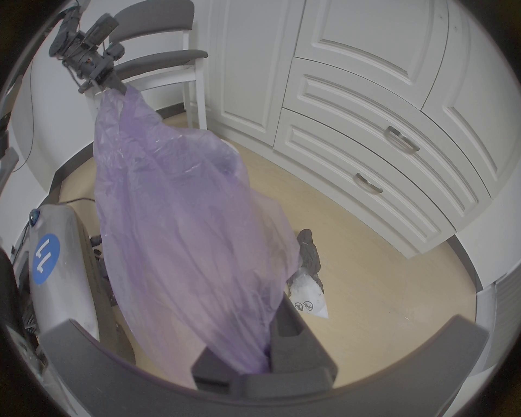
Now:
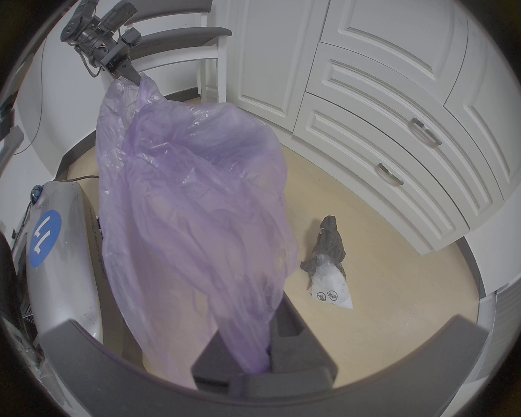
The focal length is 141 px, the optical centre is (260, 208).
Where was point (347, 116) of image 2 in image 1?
[323, 129]
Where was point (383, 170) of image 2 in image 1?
[361, 180]
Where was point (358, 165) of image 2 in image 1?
[336, 176]
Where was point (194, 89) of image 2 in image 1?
[181, 104]
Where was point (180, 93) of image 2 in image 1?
[167, 108]
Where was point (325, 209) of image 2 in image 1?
[305, 221]
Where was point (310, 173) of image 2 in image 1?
[291, 186]
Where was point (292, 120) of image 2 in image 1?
[271, 135]
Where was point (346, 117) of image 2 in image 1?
[322, 130]
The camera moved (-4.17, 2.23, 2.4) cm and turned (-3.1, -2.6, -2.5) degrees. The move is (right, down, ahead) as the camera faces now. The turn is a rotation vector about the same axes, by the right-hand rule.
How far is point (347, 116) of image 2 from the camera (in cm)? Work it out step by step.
Same point in image 1: (323, 129)
Lens distortion: too large to triangulate
Depth ≈ 36.2 cm
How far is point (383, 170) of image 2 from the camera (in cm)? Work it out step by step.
Same point in image 1: (361, 180)
Lens distortion: too large to triangulate
Depth ≈ 36.6 cm
